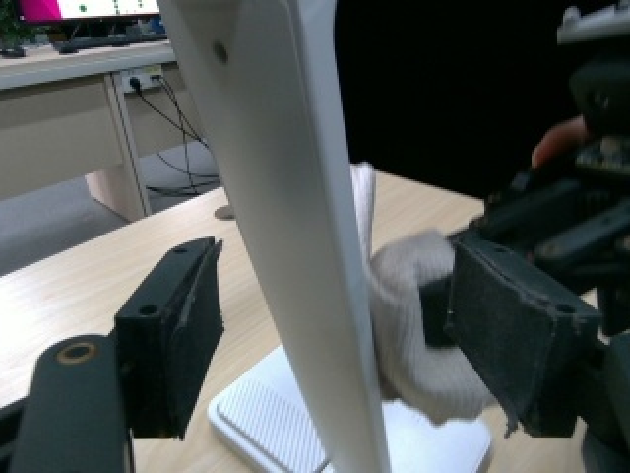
Prompt: Please report the distance between the lens and the cloth at <406, 336>.
[a] 0.316 meters
[b] 0.215 meters
[c] 0.100 meters
[d] 0.147 meters
Response: d

Prompt: In terms of depth, which comes first from the camera: the stem at <298, 245> or point <229, 52>?
[a] the stem at <298, 245>
[b] point <229, 52>
Response: b

Prompt: What's the distance from my viewpoint to point <400, 152>?
[a] 0.904 meters
[b] 1.436 meters
[c] 0.570 meters
[d] 2.280 meters
Response: b

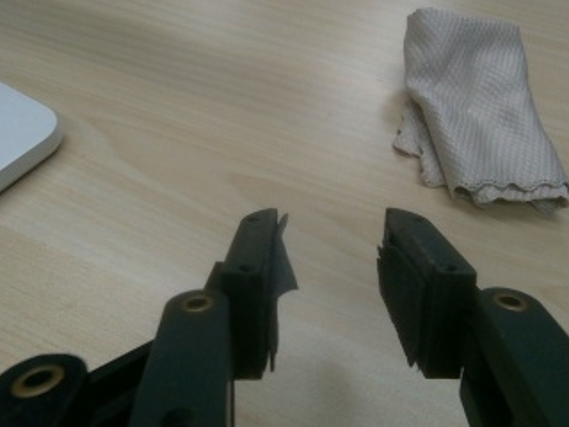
Prompt: Please report the distance between the lens and point <436, 392>.
[a] 0.065 meters
[b] 0.032 meters
[c] 0.269 meters
[d] 0.133 meters
Response: d

Prompt: In terms of depth, which comes first from the camera: the folded beige cloth at <482, 111> or point <242, 306>?
[a] the folded beige cloth at <482, 111>
[b] point <242, 306>
Response: b

Prompt: What's the distance from my viewpoint to point <111, 312>?
[a] 0.263 meters
[b] 0.145 meters
[c] 0.478 meters
Response: b

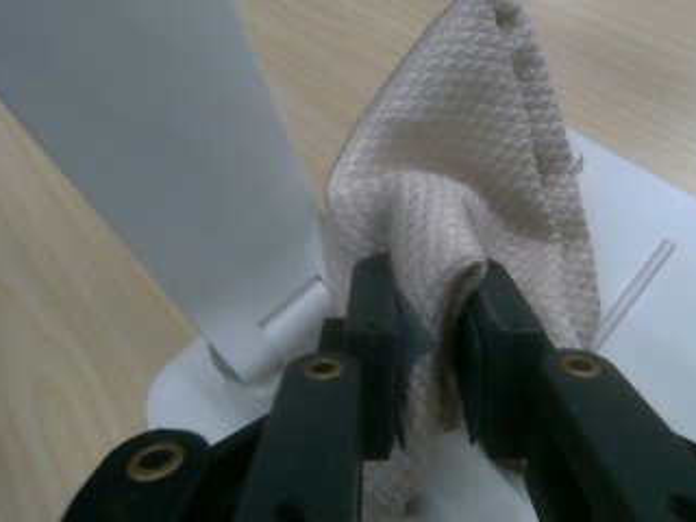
Prompt: Please report the distance between the lens and the beige cloth at <477, 172>.
[a] 0.210 meters
[b] 0.044 meters
[c] 0.096 meters
[d] 0.460 meters
Response: c

Prompt: In terms of depth, which comes first from the camera: point <192, 396> or point <316, 357>?
[a] point <316, 357>
[b] point <192, 396>
Response: a

Prompt: What's the distance from my viewpoint to point <209, 405>?
[a] 0.130 meters
[b] 0.062 meters
Response: a

